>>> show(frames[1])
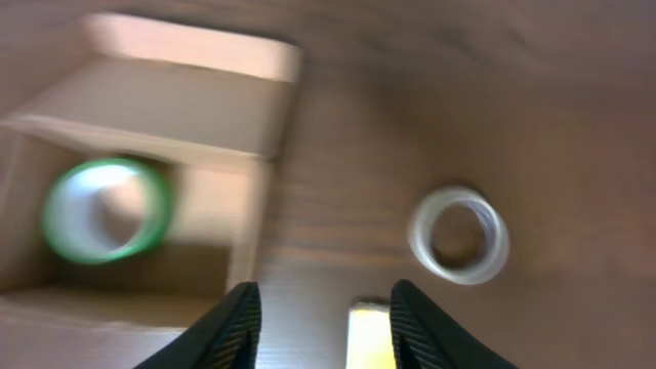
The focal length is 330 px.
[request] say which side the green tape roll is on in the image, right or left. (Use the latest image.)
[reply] left
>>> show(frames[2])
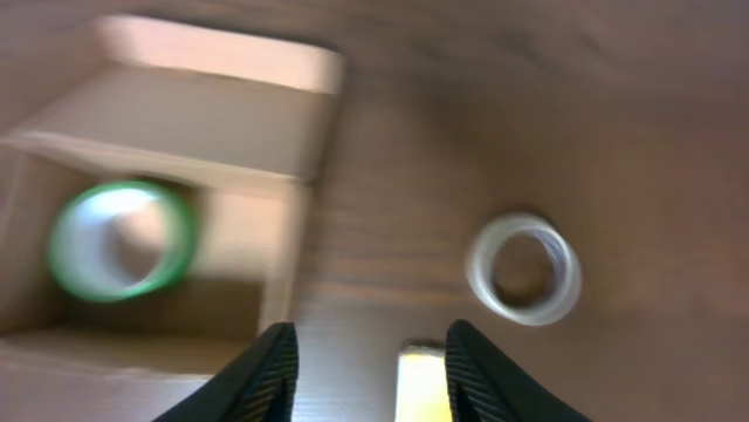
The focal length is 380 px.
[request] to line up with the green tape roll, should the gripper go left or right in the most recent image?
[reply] left
